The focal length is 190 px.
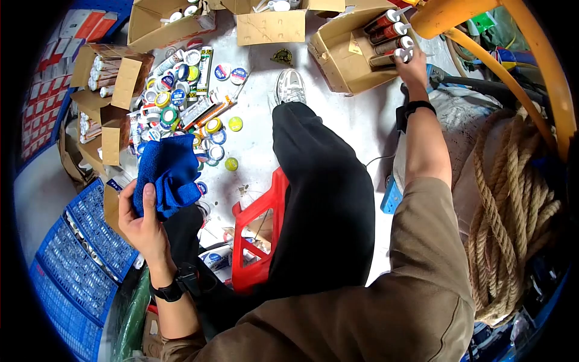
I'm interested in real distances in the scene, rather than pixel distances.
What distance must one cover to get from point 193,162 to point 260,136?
1.624ft

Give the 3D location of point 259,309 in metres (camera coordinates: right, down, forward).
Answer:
(-0.071, 0.235, 0.266)

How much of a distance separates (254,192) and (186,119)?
1.522ft

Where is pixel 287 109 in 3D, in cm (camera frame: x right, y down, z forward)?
(-3.2, -18.7, 47.7)

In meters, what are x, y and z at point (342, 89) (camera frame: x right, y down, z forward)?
(0.126, -0.259, 0.484)

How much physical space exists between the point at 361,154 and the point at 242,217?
23.68 inches

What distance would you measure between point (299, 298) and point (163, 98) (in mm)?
768

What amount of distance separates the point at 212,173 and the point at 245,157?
0.622 feet

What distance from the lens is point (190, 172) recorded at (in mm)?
268

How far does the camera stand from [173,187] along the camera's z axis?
0.722 feet

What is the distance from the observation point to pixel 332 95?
27.25 inches

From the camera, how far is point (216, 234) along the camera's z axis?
98.2 centimetres

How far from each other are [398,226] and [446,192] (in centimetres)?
9.3

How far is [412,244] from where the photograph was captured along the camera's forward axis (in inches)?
7.65

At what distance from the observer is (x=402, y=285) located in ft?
0.506

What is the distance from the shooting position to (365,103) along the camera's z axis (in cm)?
72.7

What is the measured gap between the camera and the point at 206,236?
97.8cm

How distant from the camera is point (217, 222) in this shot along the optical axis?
0.958 meters
